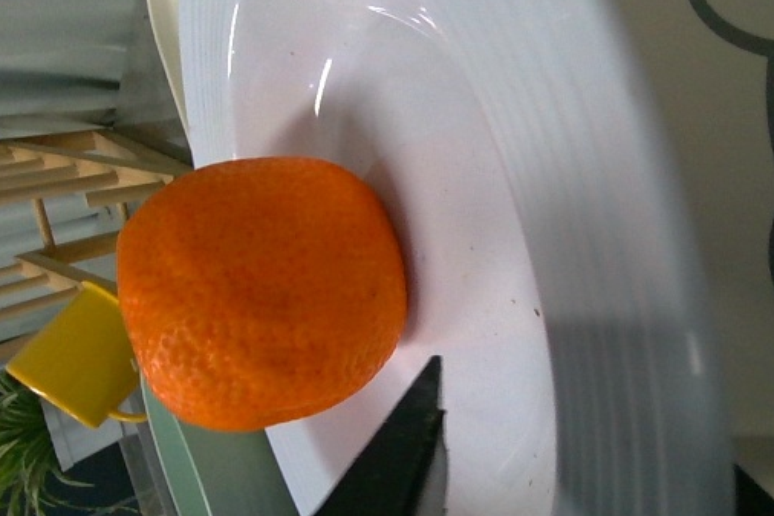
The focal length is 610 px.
**In a left-to-right scan of the image, is the orange at pixel <262, 276> met after or before the midpoint?
a: before
b: after**
a

**Suppose the robot wants the orange at pixel <262, 276> to leave its view as fast as possible. Should it rotate the camera right or left?
a: right
b: left**
a

